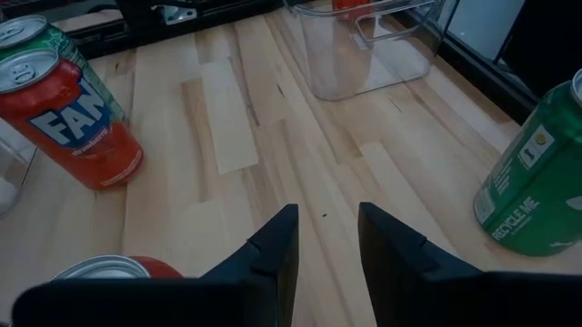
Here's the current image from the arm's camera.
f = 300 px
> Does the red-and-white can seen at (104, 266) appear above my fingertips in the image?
nope
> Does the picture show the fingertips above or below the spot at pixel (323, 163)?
below
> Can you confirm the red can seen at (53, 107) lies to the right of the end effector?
nope
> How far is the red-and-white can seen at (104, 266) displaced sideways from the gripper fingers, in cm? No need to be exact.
9 cm left
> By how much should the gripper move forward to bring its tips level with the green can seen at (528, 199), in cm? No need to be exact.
~6 cm
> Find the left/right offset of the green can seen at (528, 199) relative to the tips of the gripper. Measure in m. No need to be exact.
0.13 m right
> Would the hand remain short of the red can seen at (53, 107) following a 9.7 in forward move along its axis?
nope
